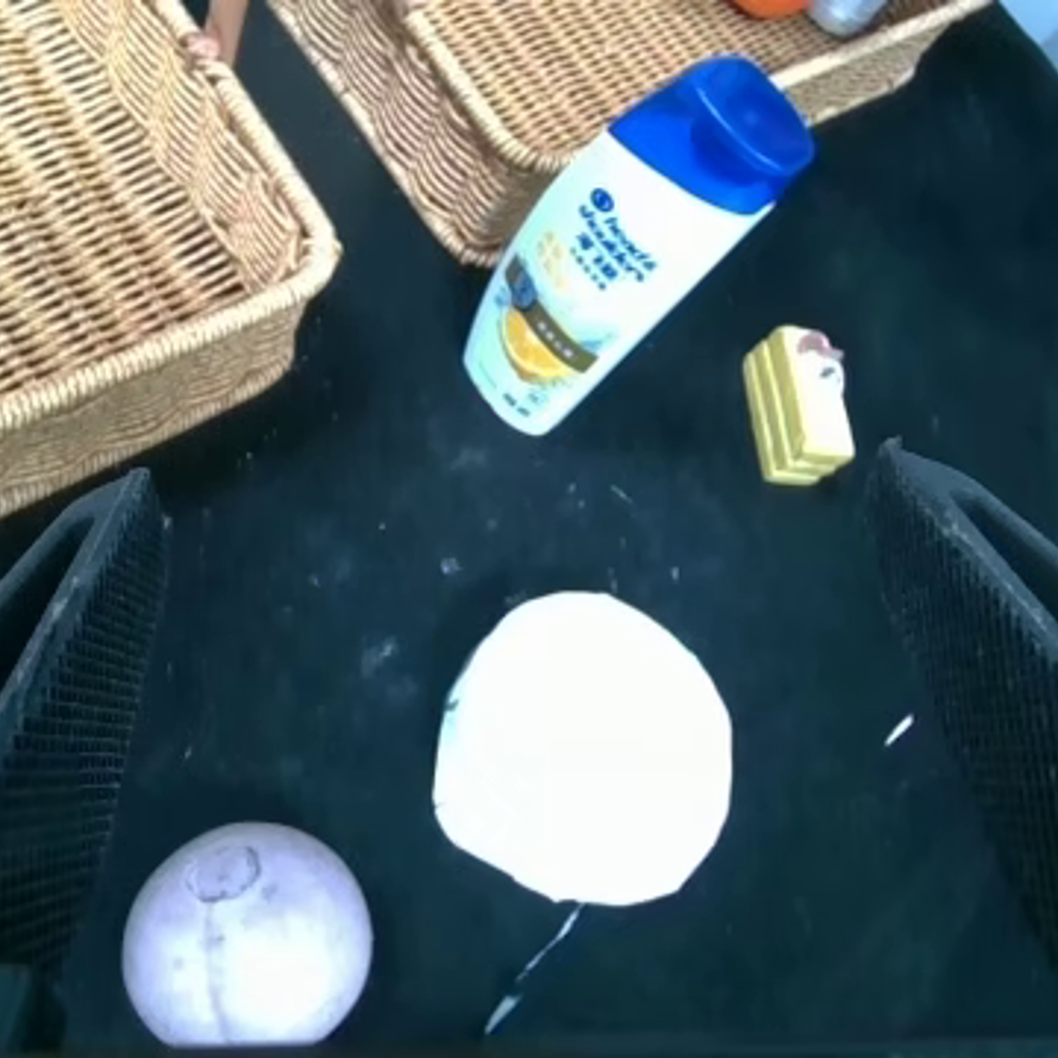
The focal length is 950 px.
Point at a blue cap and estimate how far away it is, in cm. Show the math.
Location: (721, 130)
Opposite edges: (668, 85), (776, 193)
Span in pixels = sqrt((776 - 668)^2 + (193 - 85)^2) = 153 px
Real span: about 4.5 cm
Distance from the camera = focal length * real span / span in pixels = 950 * 4.5 / 153 = 27.9 cm
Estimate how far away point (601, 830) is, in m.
0.307
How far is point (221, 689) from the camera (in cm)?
31.9
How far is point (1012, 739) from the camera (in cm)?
9.1
